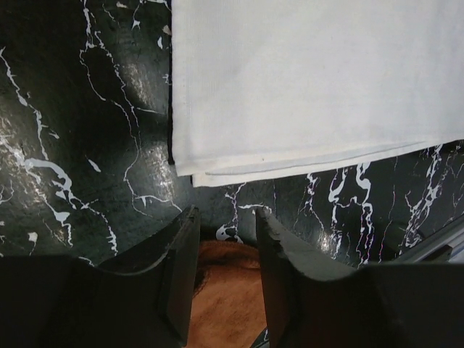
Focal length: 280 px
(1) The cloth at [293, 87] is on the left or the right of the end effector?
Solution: right
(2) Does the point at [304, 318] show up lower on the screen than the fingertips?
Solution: yes
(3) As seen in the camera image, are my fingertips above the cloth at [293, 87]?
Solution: no
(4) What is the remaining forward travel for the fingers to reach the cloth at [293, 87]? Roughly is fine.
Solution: 114 millimeters
